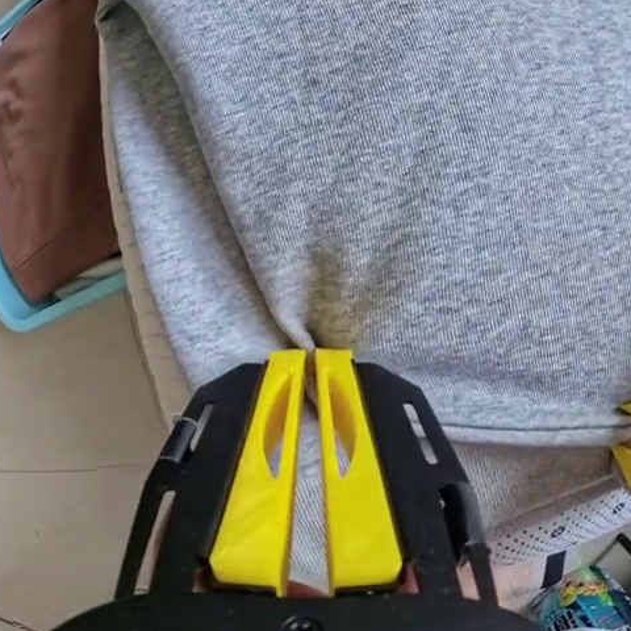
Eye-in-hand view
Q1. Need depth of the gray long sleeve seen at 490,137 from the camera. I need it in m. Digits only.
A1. 0.141

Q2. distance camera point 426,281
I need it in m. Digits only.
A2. 0.145

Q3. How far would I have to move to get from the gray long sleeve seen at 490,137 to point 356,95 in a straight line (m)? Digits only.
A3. 0.060

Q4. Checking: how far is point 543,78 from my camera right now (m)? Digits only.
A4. 0.136

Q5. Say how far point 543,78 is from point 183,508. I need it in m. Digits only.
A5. 0.216

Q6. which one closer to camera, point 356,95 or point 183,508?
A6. point 183,508

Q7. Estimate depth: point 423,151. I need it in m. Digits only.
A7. 0.142

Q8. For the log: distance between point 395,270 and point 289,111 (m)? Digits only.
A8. 0.079

